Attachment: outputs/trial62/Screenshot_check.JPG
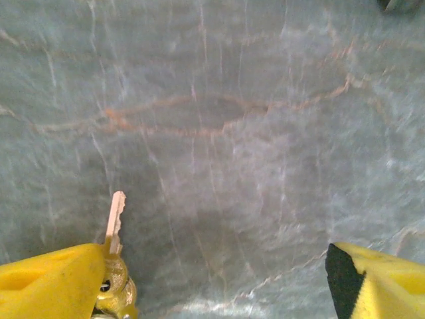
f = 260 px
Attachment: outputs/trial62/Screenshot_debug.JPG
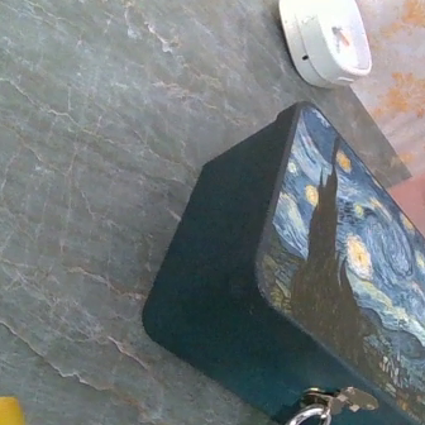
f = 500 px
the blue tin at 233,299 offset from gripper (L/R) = 14 mm to the left.
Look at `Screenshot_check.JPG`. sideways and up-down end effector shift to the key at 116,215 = 38 mm to the left; 8 mm up.
